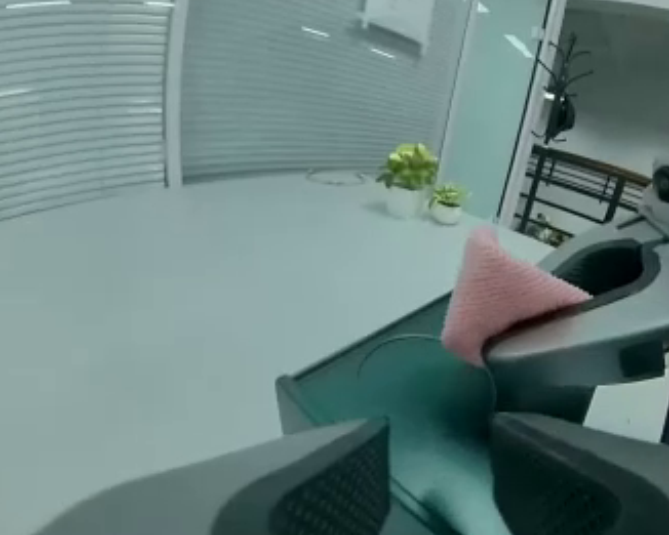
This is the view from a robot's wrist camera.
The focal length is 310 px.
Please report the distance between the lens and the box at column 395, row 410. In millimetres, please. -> 144 millimetres, roughly.
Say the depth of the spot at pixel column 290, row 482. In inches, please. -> Looks like 2.7 inches.
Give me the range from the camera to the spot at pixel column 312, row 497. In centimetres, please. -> Its depth is about 7.1 centimetres.
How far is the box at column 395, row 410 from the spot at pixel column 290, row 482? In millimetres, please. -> I'd say 89 millimetres.
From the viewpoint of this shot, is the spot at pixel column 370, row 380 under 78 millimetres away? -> No
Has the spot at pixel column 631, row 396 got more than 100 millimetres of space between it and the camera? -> Yes
